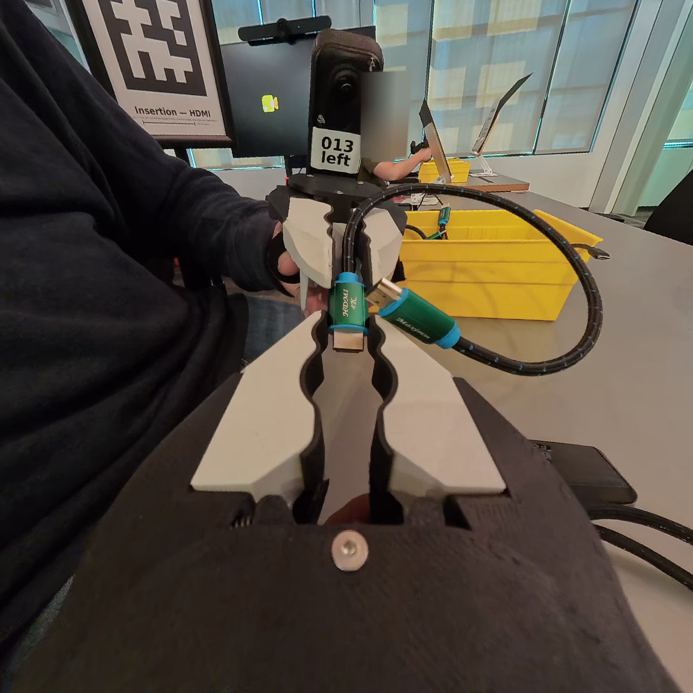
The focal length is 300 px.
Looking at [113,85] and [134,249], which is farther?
[113,85]

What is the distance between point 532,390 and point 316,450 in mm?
266

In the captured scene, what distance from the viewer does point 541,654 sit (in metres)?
0.040

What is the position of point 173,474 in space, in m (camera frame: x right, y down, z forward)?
(-0.038, 0.028, 0.065)

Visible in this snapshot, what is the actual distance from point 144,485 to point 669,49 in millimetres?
5715

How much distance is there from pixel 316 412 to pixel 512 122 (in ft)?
18.000

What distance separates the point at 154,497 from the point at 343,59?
241 mm

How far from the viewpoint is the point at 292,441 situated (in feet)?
0.239

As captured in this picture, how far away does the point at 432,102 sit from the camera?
4.040 meters

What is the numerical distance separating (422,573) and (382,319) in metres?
0.091

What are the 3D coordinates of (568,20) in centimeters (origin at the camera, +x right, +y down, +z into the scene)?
(257.5, -378.2, 344.1)

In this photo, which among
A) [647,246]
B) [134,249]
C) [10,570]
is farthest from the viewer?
[647,246]

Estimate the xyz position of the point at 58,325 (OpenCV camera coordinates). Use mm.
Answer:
(-182, -13, 191)

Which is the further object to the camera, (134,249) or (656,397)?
(134,249)

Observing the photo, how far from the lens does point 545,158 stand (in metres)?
4.139

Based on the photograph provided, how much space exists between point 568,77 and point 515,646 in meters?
5.701

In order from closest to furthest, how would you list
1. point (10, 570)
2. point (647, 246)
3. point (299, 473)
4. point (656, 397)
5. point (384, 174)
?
point (299, 473) < point (10, 570) < point (656, 397) < point (647, 246) < point (384, 174)

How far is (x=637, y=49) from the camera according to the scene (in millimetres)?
3438

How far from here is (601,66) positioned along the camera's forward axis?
3606 millimetres

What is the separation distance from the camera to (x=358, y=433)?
0.240 m

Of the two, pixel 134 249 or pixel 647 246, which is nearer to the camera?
pixel 134 249

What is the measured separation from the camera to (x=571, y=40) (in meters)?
3.527

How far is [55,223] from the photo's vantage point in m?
0.219
